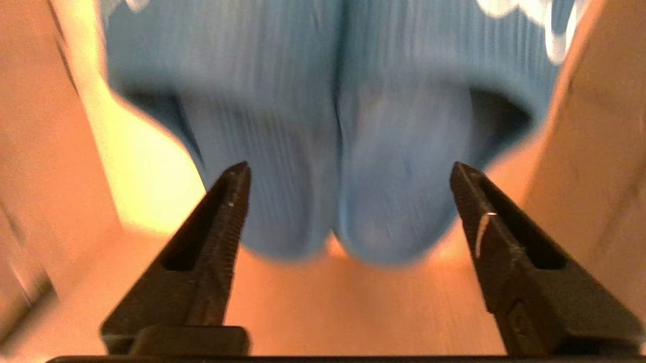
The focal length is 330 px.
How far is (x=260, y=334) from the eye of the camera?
0.239 metres

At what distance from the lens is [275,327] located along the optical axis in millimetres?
243

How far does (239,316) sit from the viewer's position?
248mm

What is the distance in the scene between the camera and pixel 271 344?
9.23 inches

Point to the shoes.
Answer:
(312, 202)
